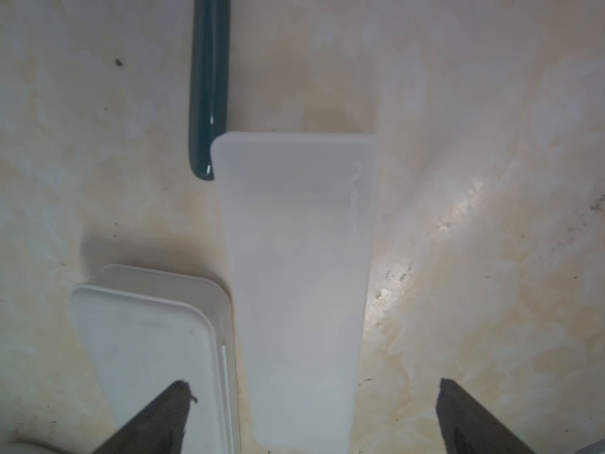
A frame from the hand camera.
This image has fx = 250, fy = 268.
From the camera, how far is the white case at pixel (145, 337)? Tell me briefly.
154 mm or so.
ok so the surface at (92, 407) and the surface at (572, 188), which one is further away from the camera in this shot
Tell me briefly.
I think the surface at (92, 407).
Find the real distance, not the image one, between the surface at (168, 423) and the white case at pixel (145, 337). Tell me briefly.
Roughly 93 mm.
what depth is the frosted case at pixel (298, 255) at
Tell me briefly.
Approximately 146 mm.
How far does the camera sit from the surface at (320, 161)? Tell me briefly.
About 123 mm.
How far does the surface at (168, 423) lie from the point of view of this shot? Tell me briefly.
Roughly 78 mm.
between the surface at (306, 46) and the surface at (65, 322) which is further from camera
Tell me briefly.
Probably the surface at (65, 322).
